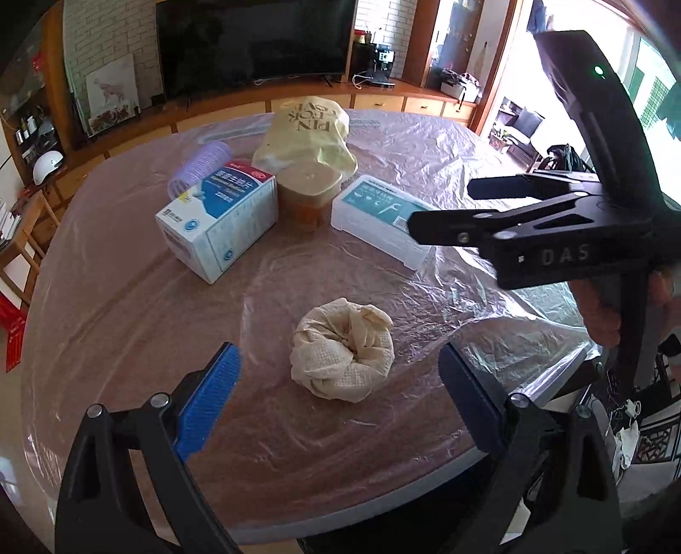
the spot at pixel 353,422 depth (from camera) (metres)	0.12
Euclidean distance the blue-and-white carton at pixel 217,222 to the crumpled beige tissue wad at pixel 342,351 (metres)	0.10
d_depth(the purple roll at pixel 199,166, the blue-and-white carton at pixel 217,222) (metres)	0.05
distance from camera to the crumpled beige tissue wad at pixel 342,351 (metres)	0.12
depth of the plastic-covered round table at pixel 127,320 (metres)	0.14
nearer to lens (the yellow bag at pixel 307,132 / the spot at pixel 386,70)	yellow bag at pixel 307,132
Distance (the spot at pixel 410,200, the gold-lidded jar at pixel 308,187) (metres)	0.08
